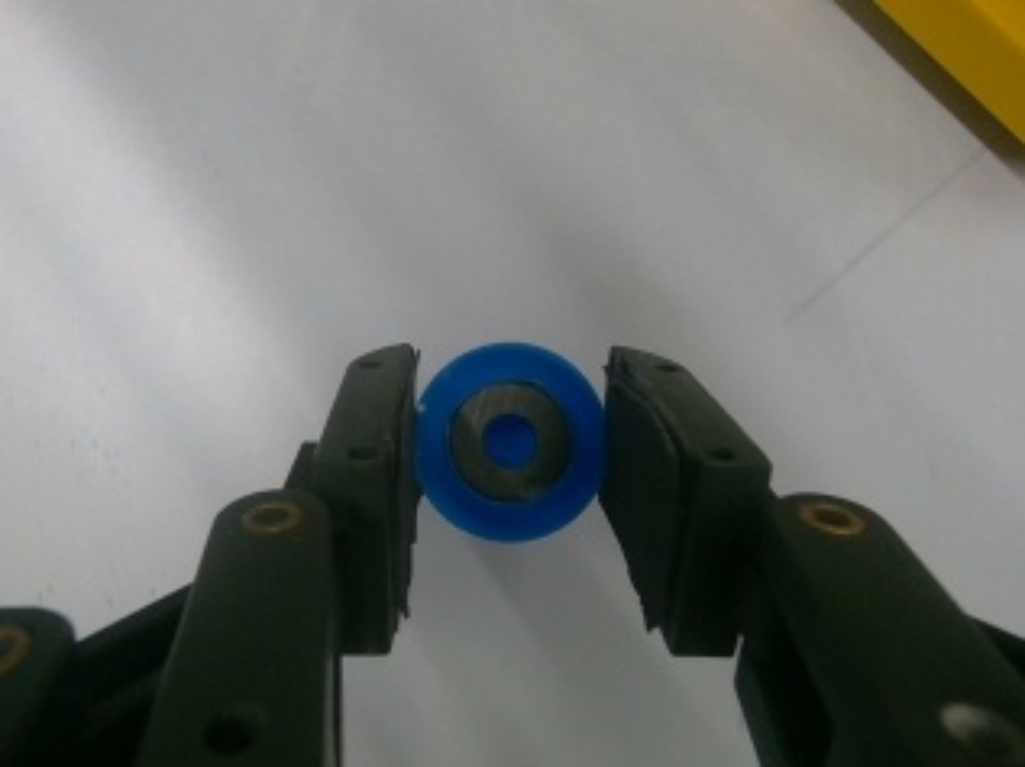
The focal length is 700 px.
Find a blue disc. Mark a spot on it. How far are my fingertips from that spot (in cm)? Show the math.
Where the fingertips would meet: at (509, 442), depth ≈ 11.2 cm
Blue disc: at (506, 519), depth ≈ 8.8 cm
Ahead = object depth - fingertip depth = 8.8 - 11.2 = -2.4 cm
Right of the fingertips ≈ -0.2 cm
Down from the fingertips ≈ 0.8 cm
Straight-line distance = √(ahead² + right² + down²) = √((-2.4)² + (-0.2)² + 0.8²) = 2.5 cm
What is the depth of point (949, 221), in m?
0.154
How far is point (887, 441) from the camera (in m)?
0.144
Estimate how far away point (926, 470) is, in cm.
14.3
